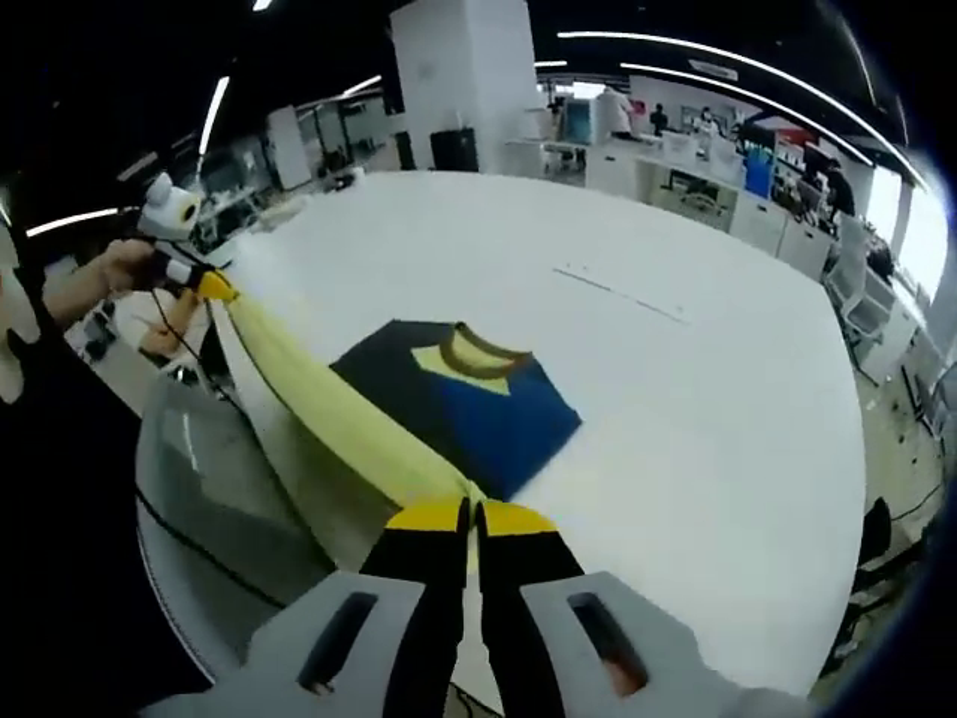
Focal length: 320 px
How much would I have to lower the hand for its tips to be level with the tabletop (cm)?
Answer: I'd estimate 17.6 centimeters.
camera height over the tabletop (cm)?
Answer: The camera is at 30.6 centimeters.
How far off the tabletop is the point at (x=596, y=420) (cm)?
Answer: It's 0.0 centimeters up.
